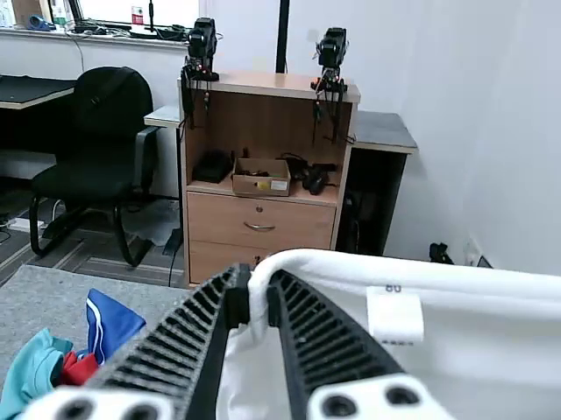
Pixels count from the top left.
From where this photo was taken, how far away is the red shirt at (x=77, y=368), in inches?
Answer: Close to 15.3 in.
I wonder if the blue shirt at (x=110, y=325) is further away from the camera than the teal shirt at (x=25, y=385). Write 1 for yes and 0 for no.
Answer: 1
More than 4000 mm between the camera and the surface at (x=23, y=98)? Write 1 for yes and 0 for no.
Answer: 0
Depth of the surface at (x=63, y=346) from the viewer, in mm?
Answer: The surface at (x=63, y=346) sits about 444 mm away.
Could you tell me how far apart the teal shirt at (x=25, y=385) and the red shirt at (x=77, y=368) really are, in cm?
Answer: Roughly 4.5 cm.
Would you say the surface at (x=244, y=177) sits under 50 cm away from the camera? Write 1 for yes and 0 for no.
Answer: 0
